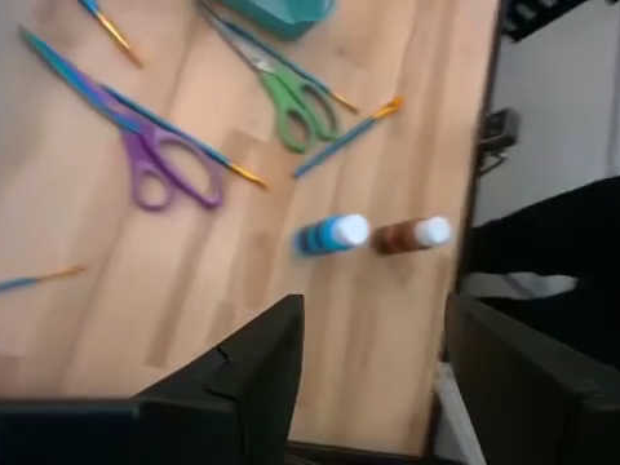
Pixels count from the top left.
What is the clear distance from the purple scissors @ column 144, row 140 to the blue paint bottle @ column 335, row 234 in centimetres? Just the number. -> 8.4
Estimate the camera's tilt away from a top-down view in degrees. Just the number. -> 25
